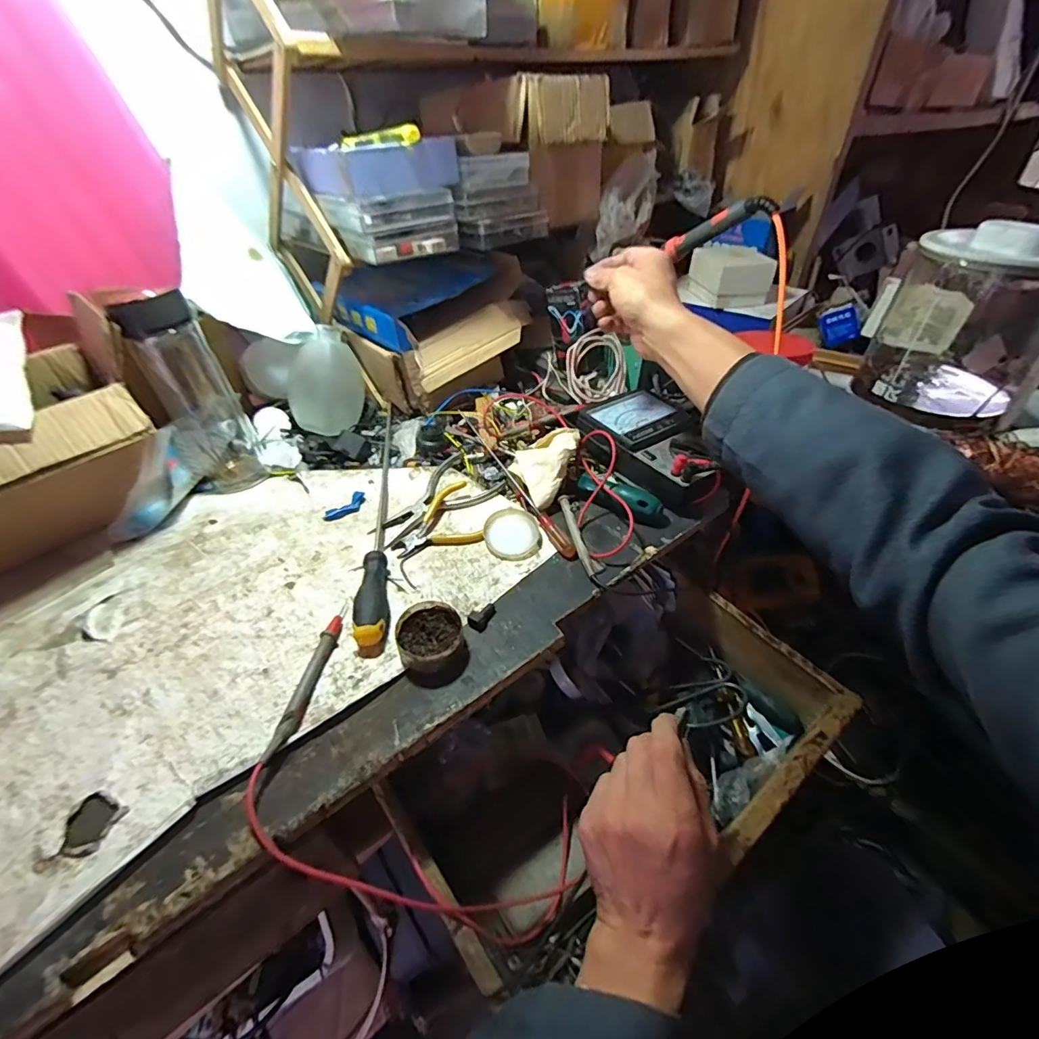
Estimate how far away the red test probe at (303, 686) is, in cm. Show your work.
Opposite edges: (341, 616), (269, 765)
Actual size ≈ 13.2 cm
Apparent size = √((341 - 269)² + (765 - 616)²) = 165 px
Focal length ≈ 500 px
Depth = focal length × actual size / apparent size = 500 × 13.2 / 165 = 40.0 cm
